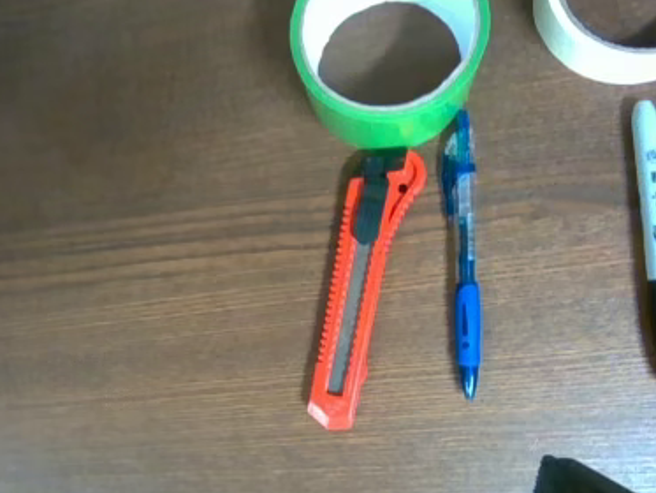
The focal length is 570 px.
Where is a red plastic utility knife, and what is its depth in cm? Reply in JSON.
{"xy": [387, 185], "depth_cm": 29.2}
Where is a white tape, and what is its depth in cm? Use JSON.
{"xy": [614, 64], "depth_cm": 26.7}
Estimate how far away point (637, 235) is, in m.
0.277
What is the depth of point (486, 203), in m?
0.293
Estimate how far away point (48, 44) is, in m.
0.354
